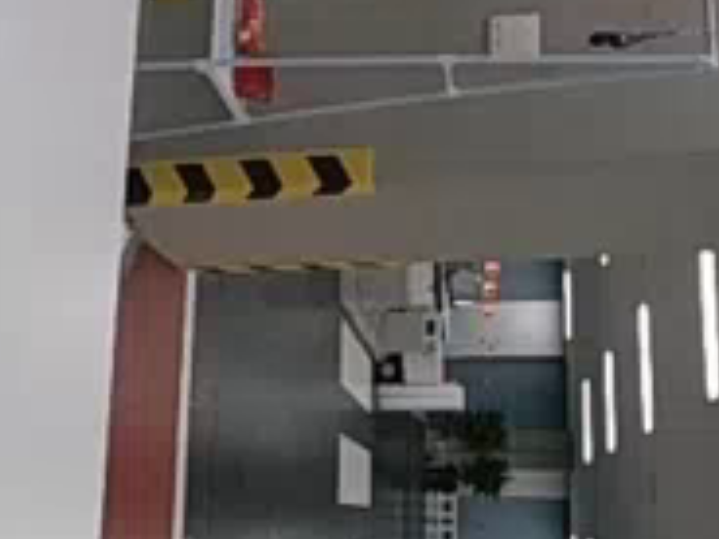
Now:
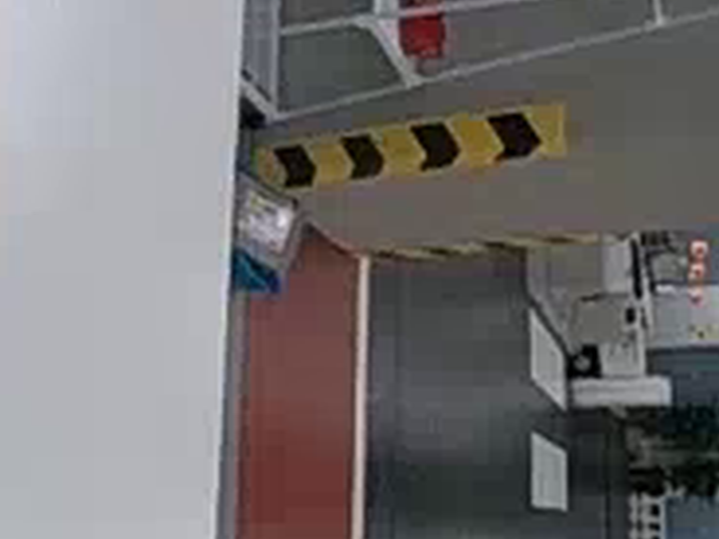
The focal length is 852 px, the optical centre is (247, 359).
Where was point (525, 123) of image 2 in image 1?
[339, 163]
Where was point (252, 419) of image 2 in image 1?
hidden
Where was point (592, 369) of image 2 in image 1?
[395, 375]
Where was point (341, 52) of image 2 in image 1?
[179, 91]
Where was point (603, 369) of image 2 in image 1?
[406, 376]
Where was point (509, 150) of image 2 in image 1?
[326, 187]
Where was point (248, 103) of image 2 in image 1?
hidden
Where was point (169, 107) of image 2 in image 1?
[78, 223]
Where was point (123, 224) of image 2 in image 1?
[48, 312]
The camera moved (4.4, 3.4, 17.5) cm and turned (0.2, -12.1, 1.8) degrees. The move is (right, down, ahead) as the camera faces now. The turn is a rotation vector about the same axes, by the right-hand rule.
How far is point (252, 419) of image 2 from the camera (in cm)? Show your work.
In image 1: hidden, so can't triangulate
Depth by eye ≈ 225.1 cm
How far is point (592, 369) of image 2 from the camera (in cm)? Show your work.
In image 1: (395, 375)
Lens distortion: small
Corrected for the turn = (395, 375) rotated by (-0.2, 12.1, -1.8) degrees = (591, 371)
Shift in y = 371 - 369 = 2 px, too small to triangulate
Depth by eye ≈ 882.9 cm
